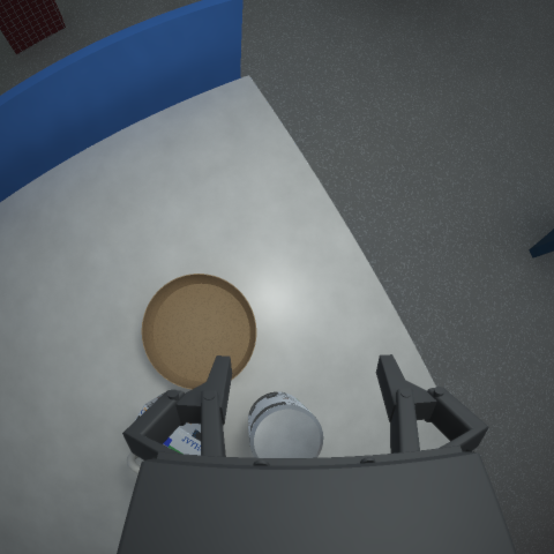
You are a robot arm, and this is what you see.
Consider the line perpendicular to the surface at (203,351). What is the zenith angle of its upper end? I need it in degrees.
0
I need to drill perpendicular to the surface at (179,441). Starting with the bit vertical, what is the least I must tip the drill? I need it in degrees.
0
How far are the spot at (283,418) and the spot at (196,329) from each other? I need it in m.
0.171
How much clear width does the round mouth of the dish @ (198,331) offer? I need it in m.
0.136
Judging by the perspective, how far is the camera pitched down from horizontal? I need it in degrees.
78
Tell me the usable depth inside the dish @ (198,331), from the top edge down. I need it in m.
0.030
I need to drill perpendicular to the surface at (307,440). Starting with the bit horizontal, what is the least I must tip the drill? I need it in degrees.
90
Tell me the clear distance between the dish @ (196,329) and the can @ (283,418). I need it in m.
0.040
